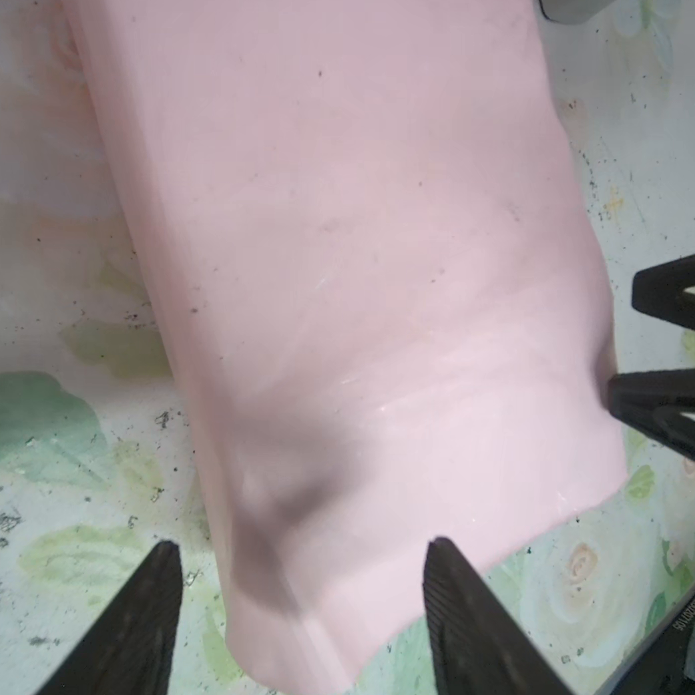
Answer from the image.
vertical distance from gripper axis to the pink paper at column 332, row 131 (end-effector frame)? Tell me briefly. You need 7.5 centimetres up.
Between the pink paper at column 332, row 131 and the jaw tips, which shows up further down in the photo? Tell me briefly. In the photo, the jaw tips appear further down.
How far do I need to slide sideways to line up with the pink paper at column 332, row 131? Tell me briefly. About 0.8 centimetres to the right, I think.
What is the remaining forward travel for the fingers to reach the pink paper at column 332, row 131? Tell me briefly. Still 6.1 centimetres.
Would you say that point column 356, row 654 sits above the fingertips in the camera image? No.
